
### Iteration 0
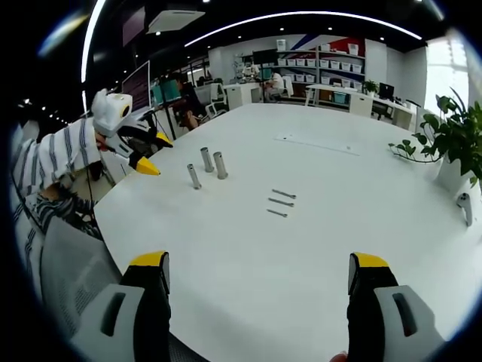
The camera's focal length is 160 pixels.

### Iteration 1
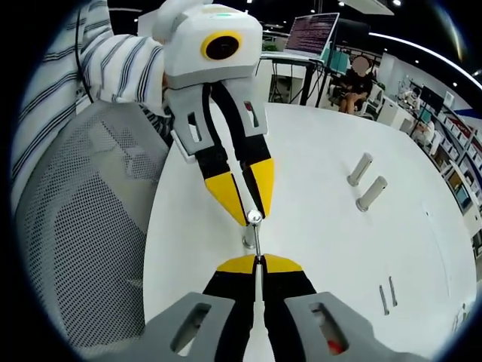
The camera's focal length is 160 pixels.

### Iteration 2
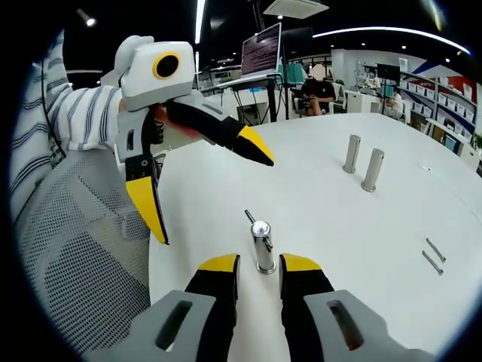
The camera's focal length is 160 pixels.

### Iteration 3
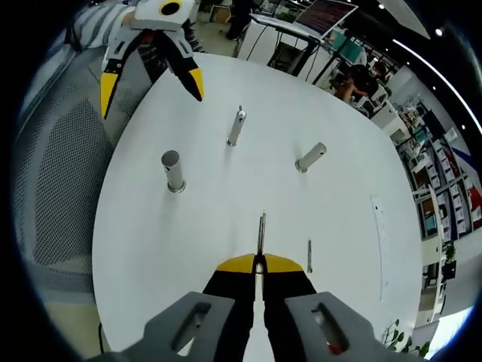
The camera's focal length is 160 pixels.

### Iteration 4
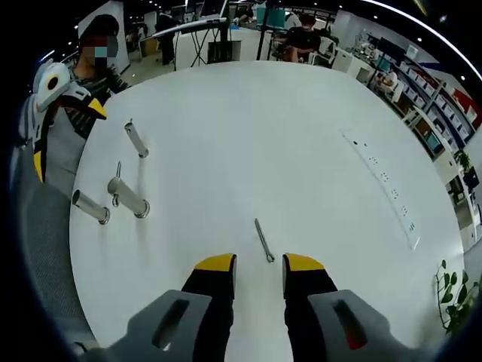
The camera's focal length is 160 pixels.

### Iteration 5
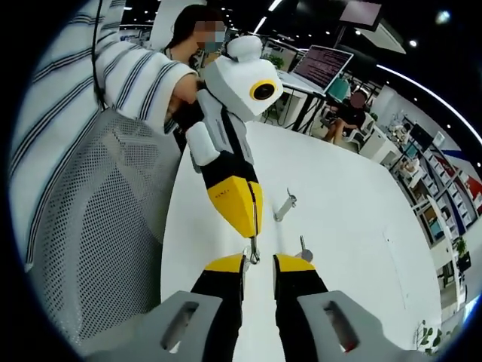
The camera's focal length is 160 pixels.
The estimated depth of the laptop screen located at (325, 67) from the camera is 497 millimetres.
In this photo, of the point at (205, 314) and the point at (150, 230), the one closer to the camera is the point at (205, 314).
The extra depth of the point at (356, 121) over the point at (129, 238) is 1684 millimetres.
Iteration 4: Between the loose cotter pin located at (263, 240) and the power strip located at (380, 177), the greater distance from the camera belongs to the power strip.
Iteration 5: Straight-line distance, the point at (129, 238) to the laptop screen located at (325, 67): 833 millimetres.
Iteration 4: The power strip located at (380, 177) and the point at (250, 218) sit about 259 millimetres from each other.
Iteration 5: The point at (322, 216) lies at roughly 330 millimetres from the camera.
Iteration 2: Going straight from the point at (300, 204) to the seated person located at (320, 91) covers 2324 millimetres.
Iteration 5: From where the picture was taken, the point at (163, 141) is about 272 millimetres away.
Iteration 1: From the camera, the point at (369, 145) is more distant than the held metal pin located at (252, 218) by 238 millimetres.
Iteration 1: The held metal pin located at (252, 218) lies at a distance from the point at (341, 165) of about 246 millimetres.
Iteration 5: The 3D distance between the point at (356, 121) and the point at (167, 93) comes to 2522 millimetres.
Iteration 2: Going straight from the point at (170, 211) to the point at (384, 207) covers 313 millimetres.
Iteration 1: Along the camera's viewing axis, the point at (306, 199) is 223 millimetres out.
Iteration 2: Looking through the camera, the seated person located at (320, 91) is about 1845 millimetres away.
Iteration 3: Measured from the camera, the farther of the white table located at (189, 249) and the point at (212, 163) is the point at (212, 163).
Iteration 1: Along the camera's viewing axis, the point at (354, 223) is 197 millimetres out.
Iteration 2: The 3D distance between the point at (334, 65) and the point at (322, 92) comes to 4245 millimetres.
